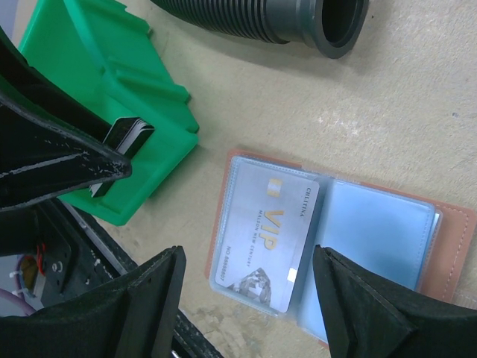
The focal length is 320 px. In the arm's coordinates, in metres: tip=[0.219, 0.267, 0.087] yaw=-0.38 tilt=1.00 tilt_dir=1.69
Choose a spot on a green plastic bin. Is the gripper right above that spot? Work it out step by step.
Green plastic bin: pixel (86, 45)
Spot straight below the gripper: (308, 228)
Offset right in the image ≈ -0.140 m
Offset up in the image ≈ 0.126 m
Image right, in the arm's axes = (cos(yaw), sin(yaw)) = (cos(-0.38), sin(-0.38)) = (0.929, -0.371)
Image up, in the arm's axes = (-sin(yaw), cos(yaw)) = (0.371, 0.929)
Move = offset right × image right + offset up × image up = -0.140 × (0.929, -0.371) + 0.126 × (0.371, 0.929) = (-0.083, 0.169) m
New position = tip + move = (0.219, 0.267) + (-0.083, 0.169) = (0.136, 0.436) m
Distance to move = √((-0.083)² + 0.169²) = 0.188 m
Lined up (within 0.02 m)? 0.188 ≥ 0.02, so no
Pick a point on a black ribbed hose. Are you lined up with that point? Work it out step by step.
Black ribbed hose: pixel (318, 22)
Spot straight below the gripper: (308, 228)
Offset right in the image ≈ 0.021 m
Offset up in the image ≈ 0.106 m
Image right, in the arm's axes = (cos(yaw), sin(yaw)) = (cos(-0.38), sin(-0.38)) = (0.929, -0.371)
Image up, in the arm's axes = (-sin(yaw), cos(yaw)) = (0.371, 0.929)
Move = offset right × image right + offset up × image up = 0.021 × (0.929, -0.371) + 0.106 × (0.371, 0.929) = (0.059, 0.091) m
New position = tip + move = (0.219, 0.267) + (0.059, 0.091) = (0.278, 0.358) m
Distance to move = √(0.059² + 0.091²) = 0.108 m
Lined up (within 0.02 m)? 0.108 ≥ 0.02, so no
